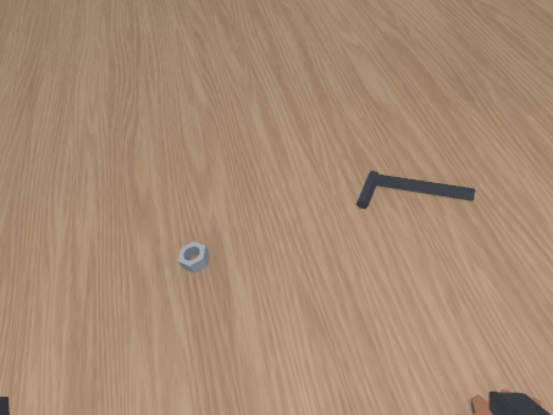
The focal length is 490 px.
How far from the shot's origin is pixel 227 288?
28.9 centimetres

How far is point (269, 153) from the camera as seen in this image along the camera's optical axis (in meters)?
0.36

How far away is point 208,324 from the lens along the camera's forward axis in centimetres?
27.7

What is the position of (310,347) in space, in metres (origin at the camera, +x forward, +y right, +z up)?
(0.253, 0.018, -0.073)

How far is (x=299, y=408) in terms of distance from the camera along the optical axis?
234 millimetres

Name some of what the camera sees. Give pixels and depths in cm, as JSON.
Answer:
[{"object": "hex key", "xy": [410, 187], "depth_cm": 29.9}, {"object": "nut", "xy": [192, 252], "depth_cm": 30.9}]

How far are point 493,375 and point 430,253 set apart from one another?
0.244ft

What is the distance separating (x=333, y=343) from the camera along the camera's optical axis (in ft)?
0.82

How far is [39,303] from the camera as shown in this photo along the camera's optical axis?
316 mm

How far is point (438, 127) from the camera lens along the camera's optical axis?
33.4 cm

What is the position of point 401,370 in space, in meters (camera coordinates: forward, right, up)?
(0.233, 0.061, -0.080)

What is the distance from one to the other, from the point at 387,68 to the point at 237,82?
0.419 ft

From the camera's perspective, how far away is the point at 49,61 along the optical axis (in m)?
0.53

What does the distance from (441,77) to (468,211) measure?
0.438ft

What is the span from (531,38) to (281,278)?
11.00 inches
